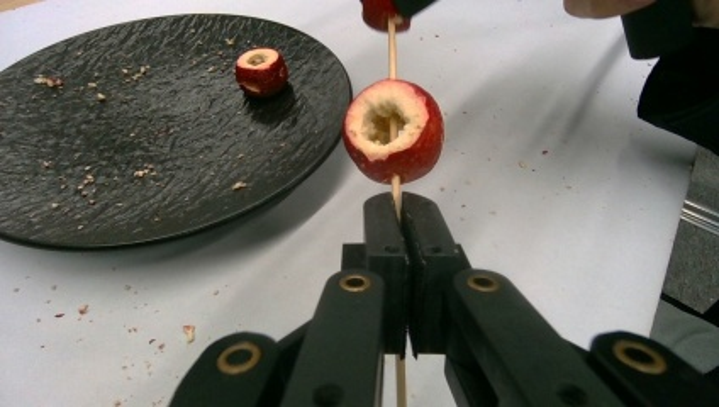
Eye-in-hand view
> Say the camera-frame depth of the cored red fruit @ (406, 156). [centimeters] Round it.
10 centimeters
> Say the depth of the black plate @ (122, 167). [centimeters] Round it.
19 centimeters
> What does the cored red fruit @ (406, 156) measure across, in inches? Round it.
1 inch
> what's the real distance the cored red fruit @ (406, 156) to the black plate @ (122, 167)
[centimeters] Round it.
16 centimeters
